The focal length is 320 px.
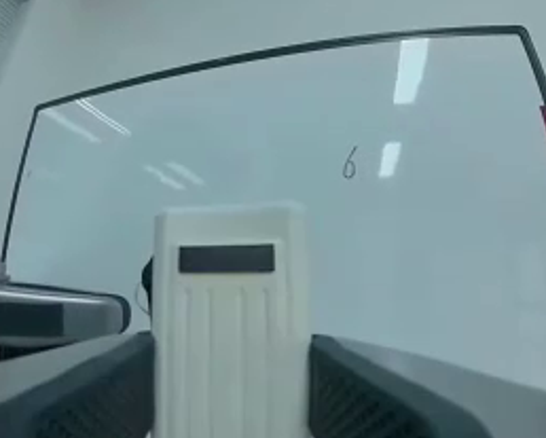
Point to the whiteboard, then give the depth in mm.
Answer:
[290, 170], 551 mm

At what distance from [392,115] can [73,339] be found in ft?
1.807

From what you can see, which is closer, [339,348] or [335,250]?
[339,348]

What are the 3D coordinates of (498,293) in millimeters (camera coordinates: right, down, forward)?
(342, 117, 444)

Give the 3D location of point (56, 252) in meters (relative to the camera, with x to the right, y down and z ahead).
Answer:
(-0.500, 0.091, 0.646)

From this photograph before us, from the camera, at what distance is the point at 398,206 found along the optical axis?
500 mm

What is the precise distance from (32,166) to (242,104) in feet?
2.045

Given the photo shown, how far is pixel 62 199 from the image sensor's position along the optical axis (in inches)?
26.45

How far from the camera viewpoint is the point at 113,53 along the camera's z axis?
116.4 centimetres

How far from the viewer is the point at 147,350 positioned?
0.104m

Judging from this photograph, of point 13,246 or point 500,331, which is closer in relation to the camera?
point 500,331

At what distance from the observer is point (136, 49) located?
3.712ft

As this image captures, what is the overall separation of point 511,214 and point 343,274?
28.2 cm

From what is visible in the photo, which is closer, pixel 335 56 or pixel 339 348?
pixel 339 348

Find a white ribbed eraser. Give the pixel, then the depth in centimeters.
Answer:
(229, 360), 11.1 centimeters

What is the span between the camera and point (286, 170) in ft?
1.814

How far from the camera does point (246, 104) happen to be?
0.599 metres

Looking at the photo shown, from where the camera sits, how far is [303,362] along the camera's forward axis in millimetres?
113

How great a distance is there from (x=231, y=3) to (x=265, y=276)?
1.277 meters
